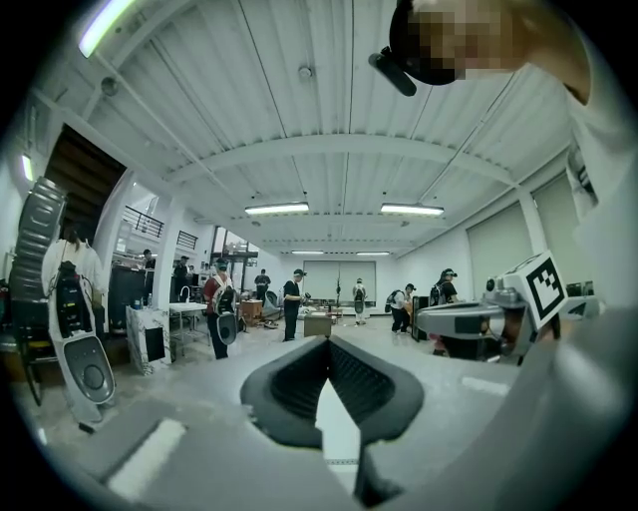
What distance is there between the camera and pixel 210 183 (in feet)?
6.706

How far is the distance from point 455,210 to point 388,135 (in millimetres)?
2412

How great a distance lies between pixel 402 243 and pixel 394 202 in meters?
2.381

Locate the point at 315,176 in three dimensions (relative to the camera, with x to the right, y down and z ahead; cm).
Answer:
(-11.2, -126.4, 209.8)

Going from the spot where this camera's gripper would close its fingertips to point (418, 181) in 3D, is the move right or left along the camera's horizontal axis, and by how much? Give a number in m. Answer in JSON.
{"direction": "right", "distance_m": 1.496}

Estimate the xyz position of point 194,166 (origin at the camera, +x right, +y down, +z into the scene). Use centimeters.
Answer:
(-182.2, -133.3, 154.6)

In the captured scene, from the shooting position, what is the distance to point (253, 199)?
264.5 cm

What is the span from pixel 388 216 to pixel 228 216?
12.217 feet

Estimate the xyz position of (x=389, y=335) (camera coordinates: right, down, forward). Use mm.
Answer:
(1740, 2003, 3512)

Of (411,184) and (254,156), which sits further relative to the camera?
(411,184)

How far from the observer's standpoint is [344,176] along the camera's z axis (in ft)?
6.753

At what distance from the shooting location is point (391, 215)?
121.28 inches

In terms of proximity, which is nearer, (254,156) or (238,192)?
(254,156)

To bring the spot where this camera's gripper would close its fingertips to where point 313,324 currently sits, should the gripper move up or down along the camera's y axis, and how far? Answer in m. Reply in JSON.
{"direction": "down", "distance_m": 1.050}

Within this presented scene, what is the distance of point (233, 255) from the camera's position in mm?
5201

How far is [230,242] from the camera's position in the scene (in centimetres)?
524.3

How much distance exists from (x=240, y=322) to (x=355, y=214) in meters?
3.892

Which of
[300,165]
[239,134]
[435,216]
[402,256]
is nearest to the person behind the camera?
[239,134]

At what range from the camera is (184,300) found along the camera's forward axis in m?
2.175

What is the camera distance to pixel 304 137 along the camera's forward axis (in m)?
1.410

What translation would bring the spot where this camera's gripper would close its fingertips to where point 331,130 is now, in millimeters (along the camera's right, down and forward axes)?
(86, -1471, 1234)

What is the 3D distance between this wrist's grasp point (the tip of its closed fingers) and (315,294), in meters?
5.072

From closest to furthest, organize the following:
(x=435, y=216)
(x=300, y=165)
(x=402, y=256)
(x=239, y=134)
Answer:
(x=239, y=134) → (x=300, y=165) → (x=435, y=216) → (x=402, y=256)

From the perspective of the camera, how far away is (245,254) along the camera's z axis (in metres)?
5.194

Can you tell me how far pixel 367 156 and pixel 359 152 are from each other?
1.227 ft

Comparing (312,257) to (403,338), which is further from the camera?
(312,257)

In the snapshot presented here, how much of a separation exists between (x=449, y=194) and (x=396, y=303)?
109.97 inches
